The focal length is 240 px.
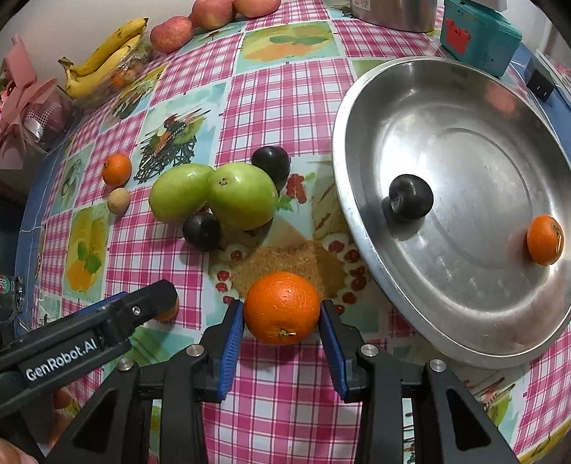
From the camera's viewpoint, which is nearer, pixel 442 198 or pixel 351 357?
pixel 351 357

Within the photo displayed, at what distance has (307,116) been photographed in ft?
0.574

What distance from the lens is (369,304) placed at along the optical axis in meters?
0.129

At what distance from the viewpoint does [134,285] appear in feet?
0.558

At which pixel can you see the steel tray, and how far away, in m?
[376,251], 0.105 m

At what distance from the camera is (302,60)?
19.8cm

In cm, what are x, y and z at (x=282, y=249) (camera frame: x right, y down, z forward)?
(-0.2, 1.1, 15.0)

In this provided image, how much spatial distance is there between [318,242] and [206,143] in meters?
0.134

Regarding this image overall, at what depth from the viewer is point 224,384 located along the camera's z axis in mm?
66

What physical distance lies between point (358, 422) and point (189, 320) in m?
0.133

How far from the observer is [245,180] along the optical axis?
0.117 m

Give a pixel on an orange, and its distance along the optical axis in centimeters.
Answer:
(282, 309), 10.2 centimeters

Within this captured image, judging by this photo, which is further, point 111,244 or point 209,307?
point 111,244

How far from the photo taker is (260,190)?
12.3cm

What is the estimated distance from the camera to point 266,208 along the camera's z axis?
0.425 ft

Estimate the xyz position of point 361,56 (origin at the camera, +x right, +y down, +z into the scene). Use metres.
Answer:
(0.079, -0.182, 0.183)

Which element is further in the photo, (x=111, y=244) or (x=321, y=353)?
(x=111, y=244)

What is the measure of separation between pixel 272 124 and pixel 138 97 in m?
0.250
